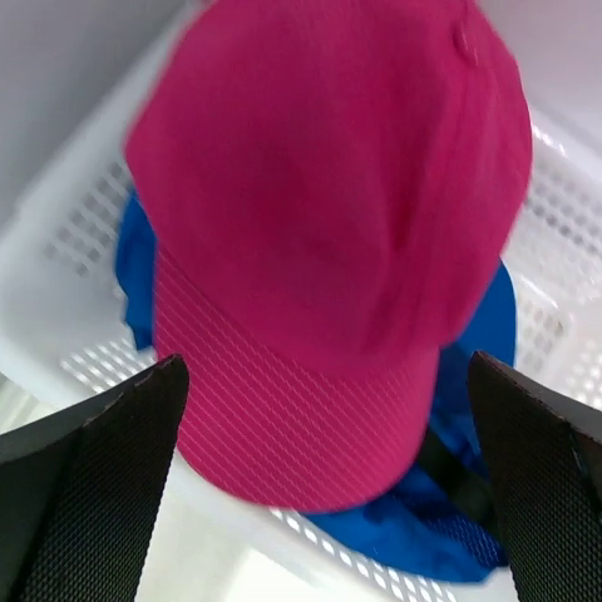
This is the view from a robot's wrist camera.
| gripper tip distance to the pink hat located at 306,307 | 1.6 in |
